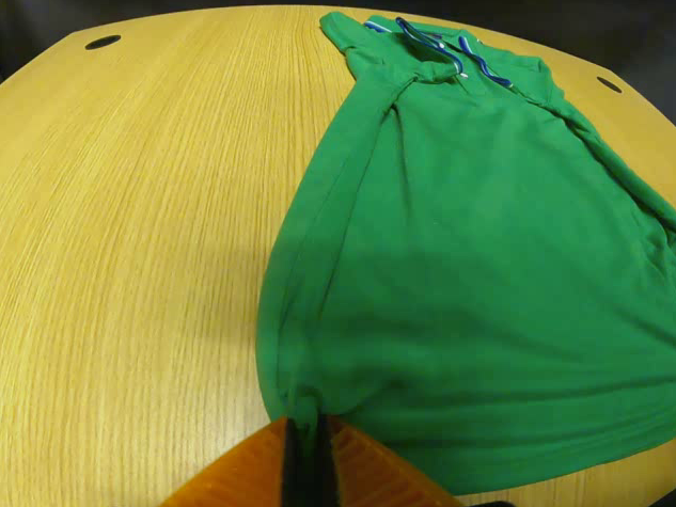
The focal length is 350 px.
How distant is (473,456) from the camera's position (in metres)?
0.121

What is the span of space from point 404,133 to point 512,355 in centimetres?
16.9

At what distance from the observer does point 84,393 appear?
0.376ft

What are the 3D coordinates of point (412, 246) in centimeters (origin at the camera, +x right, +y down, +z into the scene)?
(3.8, -0.4, 17.2)

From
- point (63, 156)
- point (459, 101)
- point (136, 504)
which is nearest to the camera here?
point (136, 504)

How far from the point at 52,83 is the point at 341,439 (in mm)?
481

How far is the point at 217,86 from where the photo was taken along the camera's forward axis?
0.240 m

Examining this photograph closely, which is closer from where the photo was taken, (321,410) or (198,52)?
(321,410)

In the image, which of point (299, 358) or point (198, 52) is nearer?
point (299, 358)

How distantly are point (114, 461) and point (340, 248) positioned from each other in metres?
0.162

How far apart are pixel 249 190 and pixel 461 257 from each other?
0.123 metres

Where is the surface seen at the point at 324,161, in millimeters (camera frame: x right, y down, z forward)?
(-8, -63, 199)

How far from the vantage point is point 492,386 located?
0.136 m

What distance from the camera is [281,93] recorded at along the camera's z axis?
23.9cm

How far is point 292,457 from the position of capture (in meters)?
0.100

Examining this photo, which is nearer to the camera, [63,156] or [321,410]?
[321,410]

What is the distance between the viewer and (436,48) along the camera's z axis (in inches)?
10.95

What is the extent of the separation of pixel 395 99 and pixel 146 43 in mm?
326

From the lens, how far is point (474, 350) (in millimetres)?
145

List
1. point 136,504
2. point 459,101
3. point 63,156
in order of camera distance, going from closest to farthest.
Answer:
point 136,504 → point 63,156 → point 459,101

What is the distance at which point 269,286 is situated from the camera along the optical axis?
0.506 ft

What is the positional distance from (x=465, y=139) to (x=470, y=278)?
0.408 feet

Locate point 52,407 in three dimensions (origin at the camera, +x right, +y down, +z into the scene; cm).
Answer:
(-13.7, 8.5, 10.6)
